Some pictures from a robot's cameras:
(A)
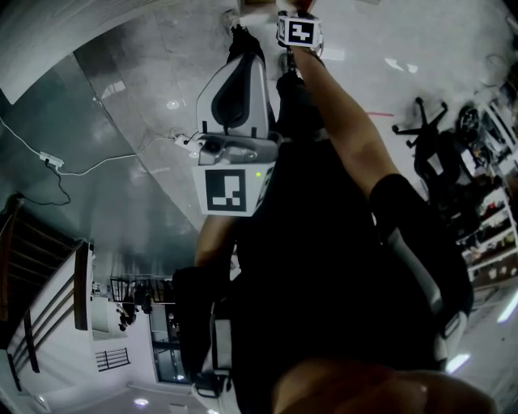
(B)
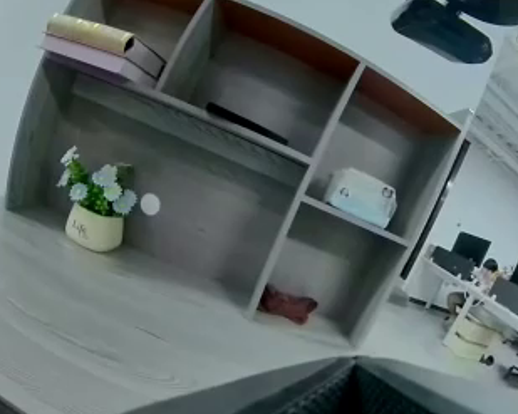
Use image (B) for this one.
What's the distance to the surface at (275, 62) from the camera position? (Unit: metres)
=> 0.53 m
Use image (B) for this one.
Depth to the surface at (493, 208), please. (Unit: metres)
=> 2.97 m
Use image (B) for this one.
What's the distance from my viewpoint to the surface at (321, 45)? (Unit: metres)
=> 0.43 m
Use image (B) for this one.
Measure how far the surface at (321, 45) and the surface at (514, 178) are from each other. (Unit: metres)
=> 4.76 m
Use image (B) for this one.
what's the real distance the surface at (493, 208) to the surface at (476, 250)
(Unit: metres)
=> 1.43 m
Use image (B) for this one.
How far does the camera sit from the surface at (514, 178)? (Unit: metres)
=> 2.85 m
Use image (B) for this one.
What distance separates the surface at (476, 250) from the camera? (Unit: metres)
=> 2.31 m
